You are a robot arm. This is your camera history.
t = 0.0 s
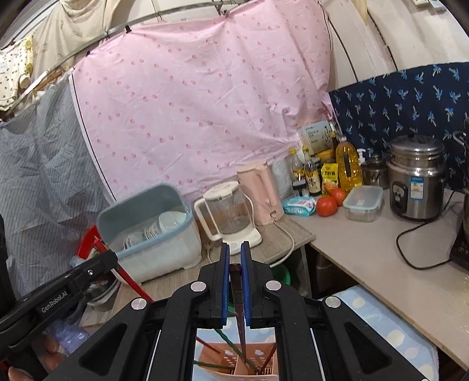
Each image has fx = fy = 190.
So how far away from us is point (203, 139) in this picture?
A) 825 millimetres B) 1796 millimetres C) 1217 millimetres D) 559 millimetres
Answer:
A)
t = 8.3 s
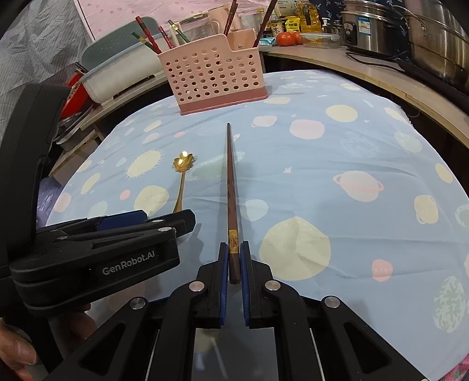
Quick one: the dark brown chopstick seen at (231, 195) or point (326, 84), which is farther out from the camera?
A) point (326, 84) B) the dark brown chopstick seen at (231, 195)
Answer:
A)
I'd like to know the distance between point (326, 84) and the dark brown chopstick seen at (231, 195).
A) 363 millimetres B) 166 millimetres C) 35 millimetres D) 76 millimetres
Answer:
A)
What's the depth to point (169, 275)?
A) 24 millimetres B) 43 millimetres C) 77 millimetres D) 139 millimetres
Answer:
D)
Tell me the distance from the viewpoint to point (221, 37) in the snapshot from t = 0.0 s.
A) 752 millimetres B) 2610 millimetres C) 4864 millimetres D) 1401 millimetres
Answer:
A)
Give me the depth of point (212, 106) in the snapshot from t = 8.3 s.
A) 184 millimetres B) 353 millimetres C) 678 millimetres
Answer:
B)
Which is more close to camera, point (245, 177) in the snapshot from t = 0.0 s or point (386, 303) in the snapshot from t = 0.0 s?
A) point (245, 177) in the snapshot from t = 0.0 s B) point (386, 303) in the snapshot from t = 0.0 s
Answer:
B)
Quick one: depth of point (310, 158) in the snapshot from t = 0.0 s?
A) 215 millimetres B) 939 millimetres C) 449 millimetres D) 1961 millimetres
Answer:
B)
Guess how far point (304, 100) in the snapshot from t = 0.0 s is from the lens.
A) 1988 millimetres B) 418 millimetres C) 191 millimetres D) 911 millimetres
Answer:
D)
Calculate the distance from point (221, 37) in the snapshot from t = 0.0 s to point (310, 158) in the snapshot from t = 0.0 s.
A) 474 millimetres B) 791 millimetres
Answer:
B)
